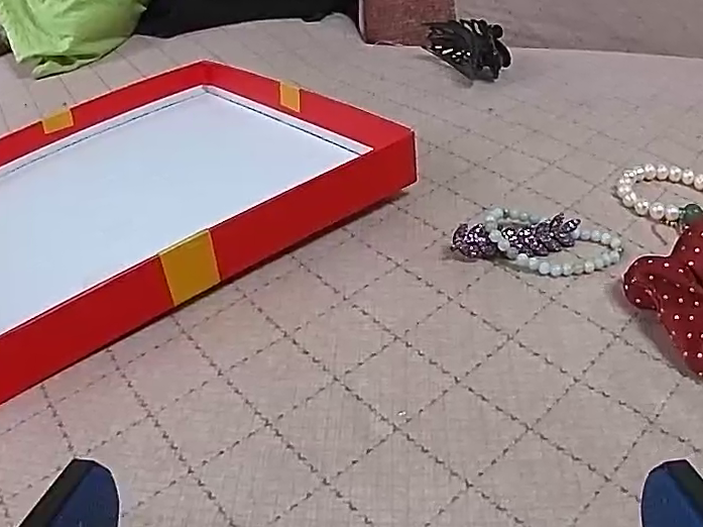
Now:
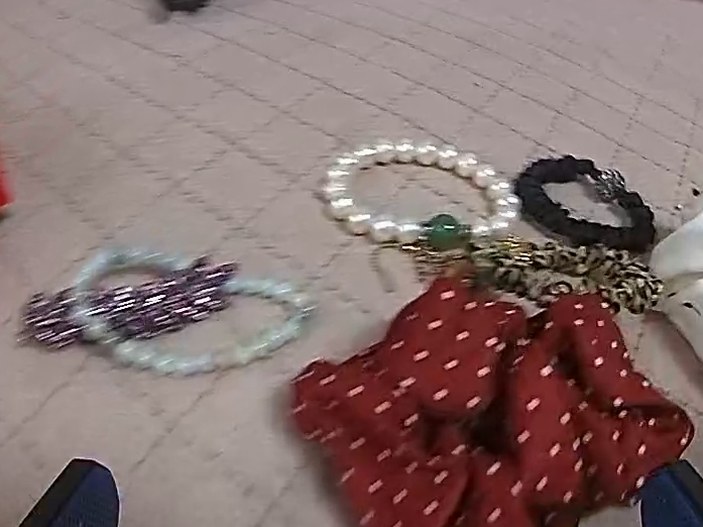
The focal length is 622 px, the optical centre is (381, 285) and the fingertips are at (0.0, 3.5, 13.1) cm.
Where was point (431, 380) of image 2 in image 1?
[701, 262]
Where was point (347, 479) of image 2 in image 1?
[660, 314]
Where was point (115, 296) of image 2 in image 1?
[511, 230]
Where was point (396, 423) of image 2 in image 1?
[687, 282]
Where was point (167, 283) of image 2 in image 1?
[539, 228]
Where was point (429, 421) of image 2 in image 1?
[702, 284]
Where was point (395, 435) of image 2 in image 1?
[687, 287]
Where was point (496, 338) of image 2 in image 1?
out of view
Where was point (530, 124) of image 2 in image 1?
out of view
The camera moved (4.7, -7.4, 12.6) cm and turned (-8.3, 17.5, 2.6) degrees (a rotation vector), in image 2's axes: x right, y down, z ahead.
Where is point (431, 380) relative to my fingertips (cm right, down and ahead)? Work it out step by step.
Match in image 1: (701, 262)
Lens distortion: large, but it has little effect on this depth
Without the rotation = (701, 262) rotated by (8.3, -17.5, -2.6) degrees = (487, 168)
Shift in y = 168 - 380 = -212 px
Pixels from centre = 168 - 285 = -117 px
Depth = (focal length * move down - pixels from centre * move ahead) / shift = (622 * (-7.4) - (-117) * 12.6) / (-212) = (-4602.8 - (-1474.2)) / (-212) = -3128.6 / (-212) = 14.8 cm
Right of the camera = (x - centre x) * depth / focal length = (431 - 381) * 14.8 / 622 = 1.2 cm
Down from the camera = (y - centre y) * depth / focal length = (380 - 285) * 14.8 / 622 = 2.3 cm
From the fingertips = (right, down, depth) - fingertips = (1.2, 2.3, 14.8) - (0.0, 3.5, 13.1) = (1.2, -1.2, 1.7) cm
Would closing now pinch that exact spot? no
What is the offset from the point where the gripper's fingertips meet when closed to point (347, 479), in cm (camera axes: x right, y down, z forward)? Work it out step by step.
Match in image 1: (660, 314)
Lens distortion: large, but it has little effect on this depth
Without the rotation = (660, 314) rotated by (8.3, -17.5, -2.6) degrees = (453, 217)
Shift in y = 217 - 479 = -262 px
Pixels from centre = 217 - 285 = -68 px
Depth = (focal length * move down - pixels from centre * move ahead) / shift = (622 * (-7.4) - (-68) * 12.6) / (-262) = (-4602.8 - (-856.8)) / (-262) = -3746 / (-262) = 14.3 cm
Right of the camera = (x - centre x) * depth / focal length = (347 - 381) * 14.3 / 622 = -0.8 cm
Down from the camera = (y - centre y) * depth / focal length = (479 - 285) * 14.3 / 622 = 4.5 cm
From the fingertips = (right, down, depth) - fingertips = (-0.8, 4.5, 14.3) - (0.0, 3.5, 13.1) = (-0.8, 1.0, 1.2) cm
Would closing now pinch that exact spot? maybe
